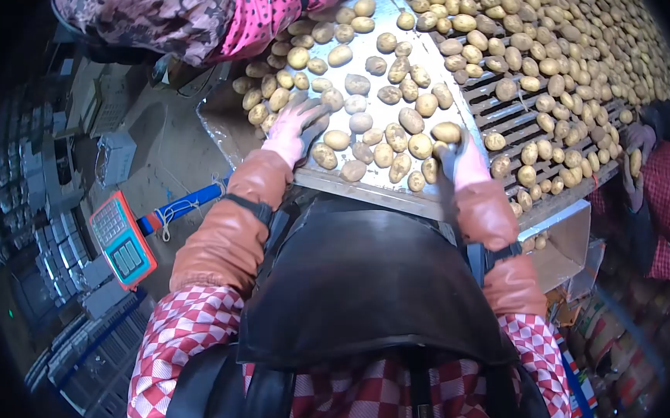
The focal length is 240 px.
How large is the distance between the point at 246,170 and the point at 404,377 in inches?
14.14

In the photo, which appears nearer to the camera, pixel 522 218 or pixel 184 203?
pixel 522 218

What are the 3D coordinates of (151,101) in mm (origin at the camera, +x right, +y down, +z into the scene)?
(-1601, -919, 1434)

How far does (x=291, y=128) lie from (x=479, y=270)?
393 millimetres

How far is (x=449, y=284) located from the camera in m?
0.20

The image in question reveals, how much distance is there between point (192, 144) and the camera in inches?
56.12

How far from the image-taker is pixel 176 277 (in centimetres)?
25.4

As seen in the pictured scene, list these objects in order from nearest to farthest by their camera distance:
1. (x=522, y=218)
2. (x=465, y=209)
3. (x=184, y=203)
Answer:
(x=465, y=209)
(x=522, y=218)
(x=184, y=203)

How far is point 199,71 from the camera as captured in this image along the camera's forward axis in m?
1.25

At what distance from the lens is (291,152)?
419 millimetres

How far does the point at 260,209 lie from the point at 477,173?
1.203 ft

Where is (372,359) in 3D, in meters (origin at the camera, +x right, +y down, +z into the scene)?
(0.021, 0.091, 0.122)

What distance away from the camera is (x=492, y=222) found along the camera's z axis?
0.970 feet

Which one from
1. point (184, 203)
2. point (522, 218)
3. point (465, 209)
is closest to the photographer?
point (465, 209)

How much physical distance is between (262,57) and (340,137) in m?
0.28

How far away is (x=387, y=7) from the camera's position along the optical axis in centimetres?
37.9

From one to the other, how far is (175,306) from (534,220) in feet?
2.21

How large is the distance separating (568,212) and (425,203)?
41.4cm

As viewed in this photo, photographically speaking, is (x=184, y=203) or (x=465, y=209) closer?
(x=465, y=209)

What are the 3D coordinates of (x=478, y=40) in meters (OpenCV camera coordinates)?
(0.294, -0.358, 0.336)

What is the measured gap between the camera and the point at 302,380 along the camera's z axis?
120mm

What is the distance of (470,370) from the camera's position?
109mm
